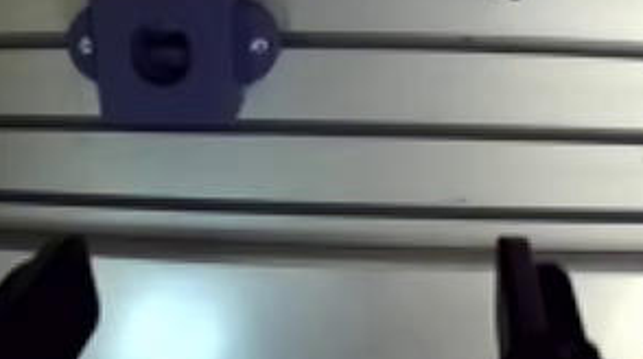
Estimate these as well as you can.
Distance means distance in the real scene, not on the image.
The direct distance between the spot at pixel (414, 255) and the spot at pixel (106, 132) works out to 19.3 cm.
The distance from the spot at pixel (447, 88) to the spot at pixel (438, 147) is 3.5 cm.
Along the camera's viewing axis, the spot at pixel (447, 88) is 44.0 cm out.
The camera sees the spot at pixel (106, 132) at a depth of 47.7 cm.
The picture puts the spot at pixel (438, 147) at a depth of 45.6 cm.
